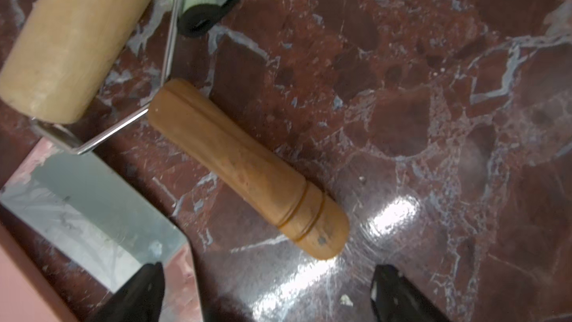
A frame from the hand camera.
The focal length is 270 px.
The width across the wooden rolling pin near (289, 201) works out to 1.0 in.
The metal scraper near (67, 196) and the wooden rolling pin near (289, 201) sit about 5.3 in from each other.
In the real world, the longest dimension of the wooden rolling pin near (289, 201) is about 4.5 in.
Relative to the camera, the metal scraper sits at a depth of 6.3 in.
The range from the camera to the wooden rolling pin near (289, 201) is 5.1 in.
